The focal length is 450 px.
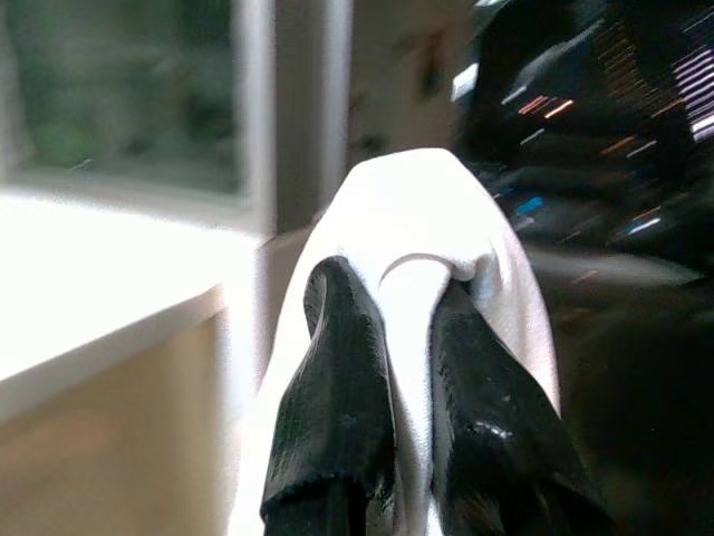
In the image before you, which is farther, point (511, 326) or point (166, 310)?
point (166, 310)

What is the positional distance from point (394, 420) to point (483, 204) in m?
0.052

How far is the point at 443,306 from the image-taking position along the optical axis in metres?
0.075

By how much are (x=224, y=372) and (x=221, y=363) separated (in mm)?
13

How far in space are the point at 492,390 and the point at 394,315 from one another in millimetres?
21

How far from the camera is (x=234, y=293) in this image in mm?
550

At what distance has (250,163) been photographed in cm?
52.8

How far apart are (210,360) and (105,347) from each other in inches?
6.52

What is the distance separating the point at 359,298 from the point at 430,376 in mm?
18

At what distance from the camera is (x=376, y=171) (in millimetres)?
121

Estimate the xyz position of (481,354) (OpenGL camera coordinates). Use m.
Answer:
(0.018, -0.014, -0.064)

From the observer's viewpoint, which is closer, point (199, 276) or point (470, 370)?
point (470, 370)

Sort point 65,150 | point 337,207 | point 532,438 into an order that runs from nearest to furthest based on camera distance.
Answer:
1. point 532,438
2. point 337,207
3. point 65,150

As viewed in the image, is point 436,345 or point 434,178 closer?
point 436,345

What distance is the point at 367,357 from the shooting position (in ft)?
0.213

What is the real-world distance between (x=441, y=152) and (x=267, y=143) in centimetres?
43.7

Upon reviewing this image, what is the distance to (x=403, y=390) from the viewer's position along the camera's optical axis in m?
0.069

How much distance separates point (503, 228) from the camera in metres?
0.096

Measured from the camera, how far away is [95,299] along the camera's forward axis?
509mm

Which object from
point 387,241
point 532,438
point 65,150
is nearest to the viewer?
point 532,438

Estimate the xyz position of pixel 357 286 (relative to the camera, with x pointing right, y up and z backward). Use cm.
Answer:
(0.0, -0.5, -8.3)

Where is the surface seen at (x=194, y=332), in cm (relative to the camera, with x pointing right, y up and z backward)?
(-19.8, -9.0, -55.6)

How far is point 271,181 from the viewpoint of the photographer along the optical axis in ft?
1.787
